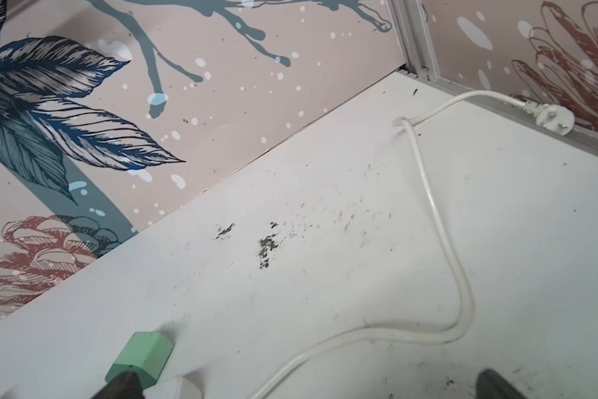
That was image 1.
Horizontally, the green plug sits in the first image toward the left.
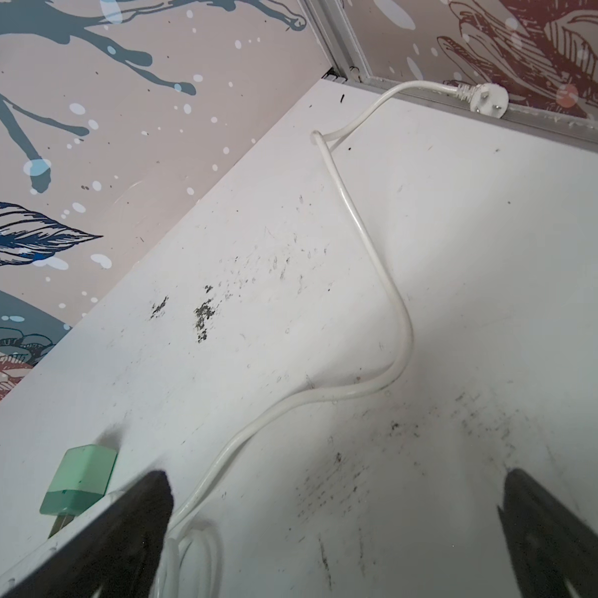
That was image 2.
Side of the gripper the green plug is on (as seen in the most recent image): left
